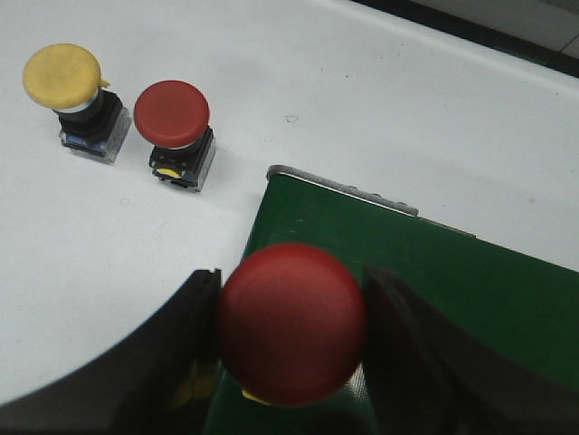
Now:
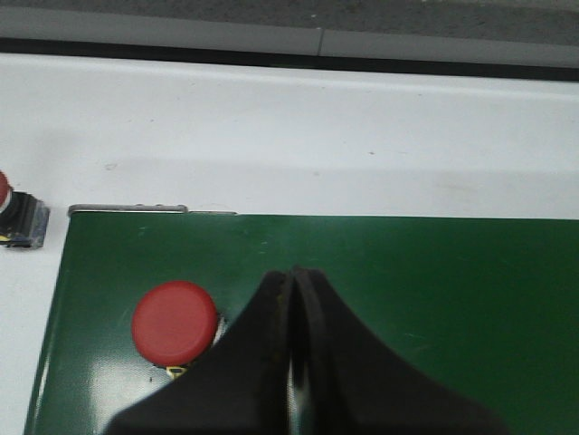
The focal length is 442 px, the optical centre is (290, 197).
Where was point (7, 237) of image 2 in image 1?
[179, 175]
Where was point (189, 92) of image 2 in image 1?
[395, 54]
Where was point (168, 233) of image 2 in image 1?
[390, 235]
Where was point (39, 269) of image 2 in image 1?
[192, 218]
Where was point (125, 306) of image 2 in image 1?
hidden
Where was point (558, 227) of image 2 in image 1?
out of view
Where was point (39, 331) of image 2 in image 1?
hidden
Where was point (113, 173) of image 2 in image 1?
[293, 127]
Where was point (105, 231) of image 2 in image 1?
[315, 210]
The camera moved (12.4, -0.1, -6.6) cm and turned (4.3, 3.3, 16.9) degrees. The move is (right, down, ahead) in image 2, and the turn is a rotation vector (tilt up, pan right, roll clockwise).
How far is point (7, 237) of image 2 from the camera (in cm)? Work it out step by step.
In image 1: (179, 175)
Lens distortion: small
Without the rotation = (179, 175) rotated by (-4.3, -3.3, -16.9) degrees = (155, 245)
Shift in x = 155 - 7 = 148 px
Pixels from centre = 155 - 290 = -135 px
Depth = (focal length * move right - pixels from centre * move ahead) / shift = (442 * 12.4 - (-135) * (-6.6)) / 148 = (5480.8 - 891) / 148 = 4589.8 / 148 = 31.0 cm
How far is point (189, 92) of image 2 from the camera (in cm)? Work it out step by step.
In image 1: (395, 54)
Lens distortion: small
Without the rotation = (395, 54) rotated by (-4.3, -3.3, -16.9) degrees = (327, 71)
Shift in x = 327 - 189 = 138 px
Pixels from centre = 327 - 290 = 37 px
Depth = (focal length * move right - pixels from centre * move ahead) / shift = (442 * 12.4 - 37 * (-6.6)) / 138 = (5480.8 - (-244.2)) / 138 = 5725 / 138 = 41.5 cm
